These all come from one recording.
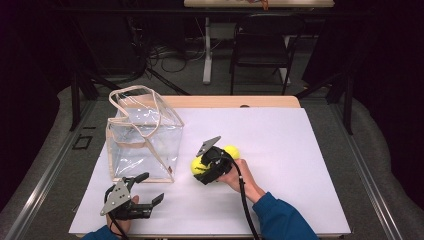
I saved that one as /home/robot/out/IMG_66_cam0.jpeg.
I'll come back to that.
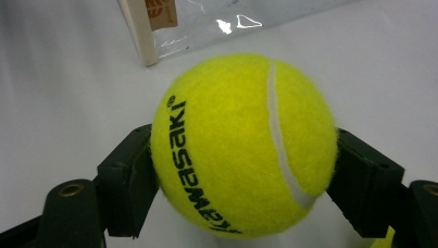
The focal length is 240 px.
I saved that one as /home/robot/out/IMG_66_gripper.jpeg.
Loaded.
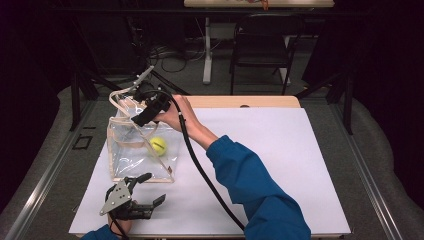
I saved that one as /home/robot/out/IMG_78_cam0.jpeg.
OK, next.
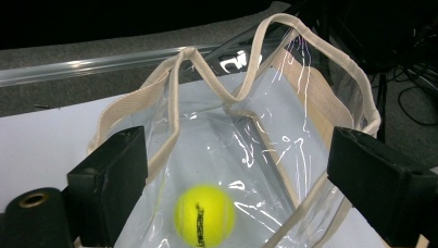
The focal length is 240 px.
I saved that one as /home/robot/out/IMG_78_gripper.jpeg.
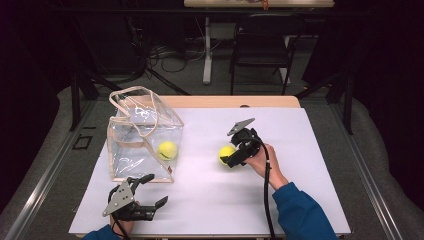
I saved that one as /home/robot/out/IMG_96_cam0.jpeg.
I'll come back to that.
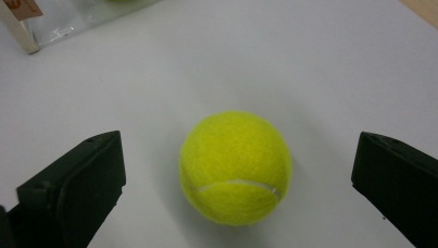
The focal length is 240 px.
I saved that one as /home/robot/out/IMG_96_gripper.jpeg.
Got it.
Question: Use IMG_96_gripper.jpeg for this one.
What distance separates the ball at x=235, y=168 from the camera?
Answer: 11.5 centimetres

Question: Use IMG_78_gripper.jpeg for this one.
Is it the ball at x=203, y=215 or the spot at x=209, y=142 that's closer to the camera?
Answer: The ball at x=203, y=215

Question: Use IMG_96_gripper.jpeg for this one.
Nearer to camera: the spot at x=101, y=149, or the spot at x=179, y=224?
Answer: The spot at x=101, y=149

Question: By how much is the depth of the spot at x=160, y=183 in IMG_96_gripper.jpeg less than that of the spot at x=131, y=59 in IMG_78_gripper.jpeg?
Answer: 102.7 centimetres

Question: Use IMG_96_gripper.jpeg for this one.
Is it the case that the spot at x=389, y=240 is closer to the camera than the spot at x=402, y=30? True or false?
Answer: True

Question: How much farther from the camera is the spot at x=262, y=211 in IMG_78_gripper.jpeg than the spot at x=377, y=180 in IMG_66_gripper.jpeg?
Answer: 24.4 centimetres

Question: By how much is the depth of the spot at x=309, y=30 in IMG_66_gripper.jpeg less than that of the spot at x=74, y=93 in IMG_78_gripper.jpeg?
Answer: 91.8 centimetres

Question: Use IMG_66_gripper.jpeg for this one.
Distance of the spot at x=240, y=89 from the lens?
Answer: 6.1 centimetres

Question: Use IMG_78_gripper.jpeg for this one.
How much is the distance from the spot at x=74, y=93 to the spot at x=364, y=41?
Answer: 160.5 centimetres

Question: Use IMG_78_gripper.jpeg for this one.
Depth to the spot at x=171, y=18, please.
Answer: 120.8 centimetres

